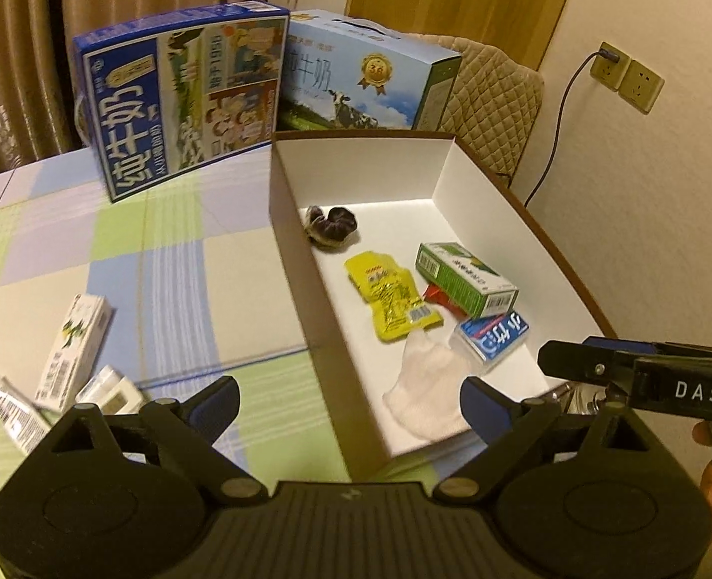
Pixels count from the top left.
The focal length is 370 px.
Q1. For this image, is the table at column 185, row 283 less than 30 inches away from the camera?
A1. Yes

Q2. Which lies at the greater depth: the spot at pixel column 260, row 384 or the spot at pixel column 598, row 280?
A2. spot at pixel column 598, row 280

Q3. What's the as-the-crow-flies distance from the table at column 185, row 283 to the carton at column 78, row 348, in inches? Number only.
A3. 5.5

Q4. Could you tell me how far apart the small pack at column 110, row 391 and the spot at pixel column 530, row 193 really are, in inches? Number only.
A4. 37.6

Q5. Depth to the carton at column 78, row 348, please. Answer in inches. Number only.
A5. 10.8

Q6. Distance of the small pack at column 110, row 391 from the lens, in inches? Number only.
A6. 10.4

